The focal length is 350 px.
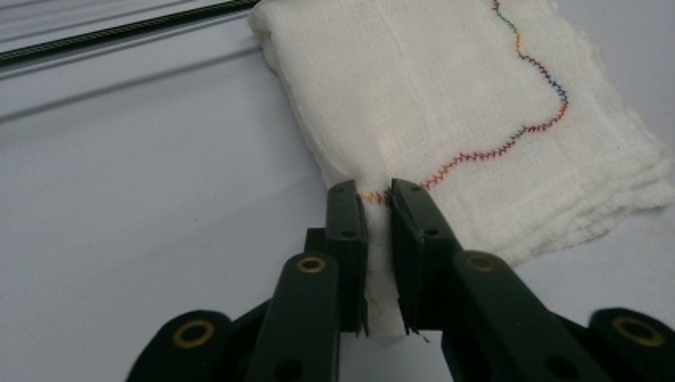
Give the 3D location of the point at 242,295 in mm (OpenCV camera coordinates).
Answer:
(-29, 32, 105)

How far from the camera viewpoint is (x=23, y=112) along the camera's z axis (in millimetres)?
121

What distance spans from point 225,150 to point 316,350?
9.4 cm

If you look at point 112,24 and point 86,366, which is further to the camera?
point 112,24

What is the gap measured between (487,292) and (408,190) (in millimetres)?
37

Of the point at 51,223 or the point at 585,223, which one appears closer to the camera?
the point at 51,223

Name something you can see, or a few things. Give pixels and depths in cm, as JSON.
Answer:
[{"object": "multicolour zigzag stitching", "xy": [516, 136], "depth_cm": 12.4}, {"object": "cloth", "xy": [446, 104], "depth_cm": 12.2}]

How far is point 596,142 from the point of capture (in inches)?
5.51

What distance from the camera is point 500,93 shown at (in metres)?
0.134

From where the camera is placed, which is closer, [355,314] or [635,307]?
[355,314]

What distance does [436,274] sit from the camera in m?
0.073

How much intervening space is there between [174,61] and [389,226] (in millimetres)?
112

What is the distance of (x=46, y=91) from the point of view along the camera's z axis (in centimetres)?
12.6

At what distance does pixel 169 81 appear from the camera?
13.6 centimetres

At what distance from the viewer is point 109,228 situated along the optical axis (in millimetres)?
108

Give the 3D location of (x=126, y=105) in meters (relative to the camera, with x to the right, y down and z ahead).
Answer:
(-0.079, -0.032, 0.128)

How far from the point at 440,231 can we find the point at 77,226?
10.8 cm

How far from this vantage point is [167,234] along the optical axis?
11.0 centimetres
